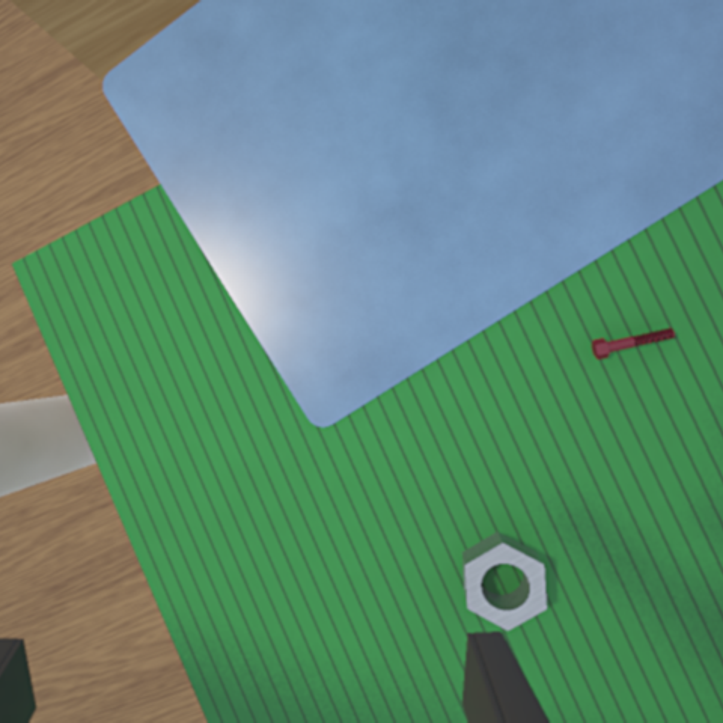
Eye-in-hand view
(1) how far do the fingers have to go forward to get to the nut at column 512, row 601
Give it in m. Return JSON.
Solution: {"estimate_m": 0.194}
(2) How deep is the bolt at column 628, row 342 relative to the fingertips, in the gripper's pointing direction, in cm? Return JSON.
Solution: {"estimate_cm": 22.6}
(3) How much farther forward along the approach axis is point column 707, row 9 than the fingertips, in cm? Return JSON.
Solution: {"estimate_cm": 27.3}
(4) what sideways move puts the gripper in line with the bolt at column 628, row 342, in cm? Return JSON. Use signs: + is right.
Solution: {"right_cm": 16.9}
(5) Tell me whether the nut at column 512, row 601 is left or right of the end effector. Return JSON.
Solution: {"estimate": "right"}
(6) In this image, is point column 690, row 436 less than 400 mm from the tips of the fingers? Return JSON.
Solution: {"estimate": true}
